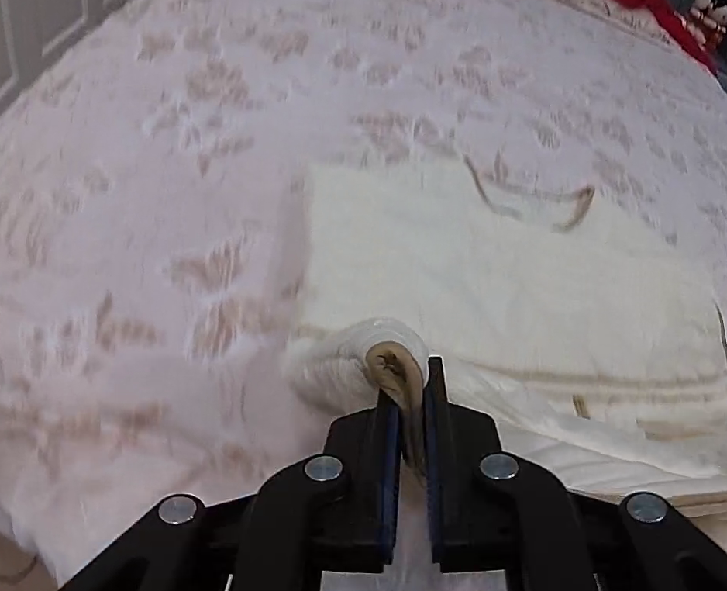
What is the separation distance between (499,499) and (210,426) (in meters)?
0.28

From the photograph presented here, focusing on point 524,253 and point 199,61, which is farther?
point 199,61

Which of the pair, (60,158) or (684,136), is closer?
(60,158)

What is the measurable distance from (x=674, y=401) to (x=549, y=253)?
19.9cm

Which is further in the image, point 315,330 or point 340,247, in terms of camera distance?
point 340,247

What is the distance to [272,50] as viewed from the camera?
0.63 metres

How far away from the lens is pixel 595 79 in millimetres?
880

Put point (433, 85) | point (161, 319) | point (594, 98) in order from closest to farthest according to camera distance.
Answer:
point (161, 319), point (433, 85), point (594, 98)

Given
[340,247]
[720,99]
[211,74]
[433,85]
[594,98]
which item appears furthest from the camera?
[720,99]

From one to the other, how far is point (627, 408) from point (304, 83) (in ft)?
1.81

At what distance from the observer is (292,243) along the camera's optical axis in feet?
1.43

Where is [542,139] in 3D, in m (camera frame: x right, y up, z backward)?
(0.268, 0.233, -0.657)

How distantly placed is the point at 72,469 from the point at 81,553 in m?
0.06

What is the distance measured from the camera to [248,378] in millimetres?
346

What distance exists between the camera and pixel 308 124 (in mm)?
548

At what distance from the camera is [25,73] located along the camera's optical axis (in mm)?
1013

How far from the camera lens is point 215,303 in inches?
14.74

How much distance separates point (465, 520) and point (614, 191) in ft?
2.25

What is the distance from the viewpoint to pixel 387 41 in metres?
0.73

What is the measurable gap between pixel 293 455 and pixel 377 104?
47.3cm

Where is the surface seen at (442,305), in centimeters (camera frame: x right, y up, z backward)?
(6.5, -0.9, -39.1)

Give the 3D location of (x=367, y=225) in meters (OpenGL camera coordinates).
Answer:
(0.004, 0.064, -0.433)

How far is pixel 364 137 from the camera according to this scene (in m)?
0.56
